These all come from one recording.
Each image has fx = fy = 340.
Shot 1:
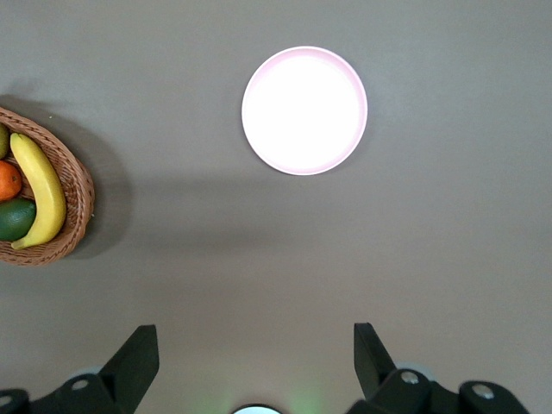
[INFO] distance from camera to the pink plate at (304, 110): 53.8 cm
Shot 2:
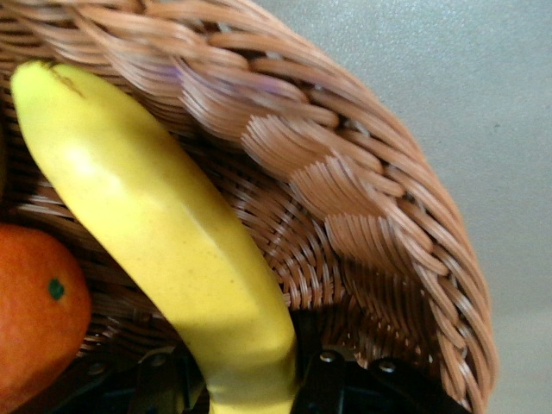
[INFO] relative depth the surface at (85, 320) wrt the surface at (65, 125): 5.7 cm
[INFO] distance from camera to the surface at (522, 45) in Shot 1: 51.2 cm
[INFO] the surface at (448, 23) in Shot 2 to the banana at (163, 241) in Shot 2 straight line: 12.5 cm
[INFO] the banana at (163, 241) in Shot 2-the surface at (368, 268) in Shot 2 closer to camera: The banana at (163, 241) in Shot 2
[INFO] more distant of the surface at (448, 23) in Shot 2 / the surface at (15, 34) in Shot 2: The surface at (448, 23) in Shot 2
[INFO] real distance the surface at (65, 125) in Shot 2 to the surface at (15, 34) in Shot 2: 4.0 cm
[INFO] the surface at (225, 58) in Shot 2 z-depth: 7.7 cm
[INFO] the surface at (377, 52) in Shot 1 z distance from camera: 52.2 cm
